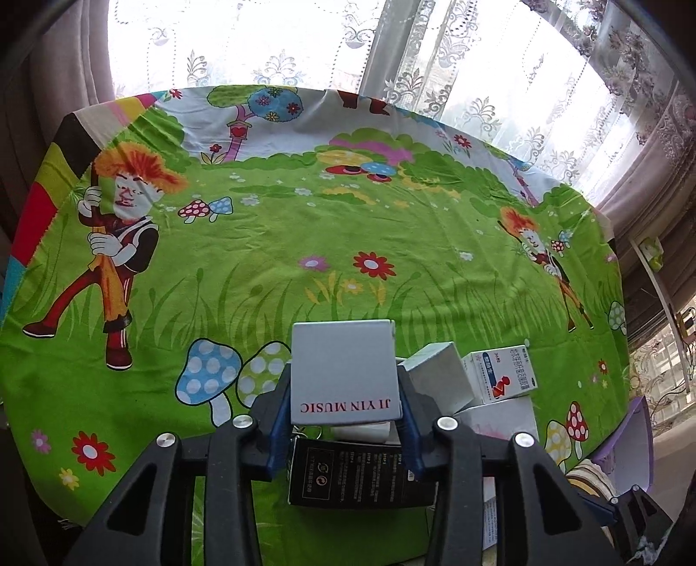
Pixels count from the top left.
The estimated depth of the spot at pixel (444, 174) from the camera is 0.406 m.
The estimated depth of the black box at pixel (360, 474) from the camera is 0.119 m.
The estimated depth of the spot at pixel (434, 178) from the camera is 0.390 m.
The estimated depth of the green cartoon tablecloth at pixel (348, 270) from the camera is 0.243 m.
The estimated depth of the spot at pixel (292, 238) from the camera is 0.250 m.
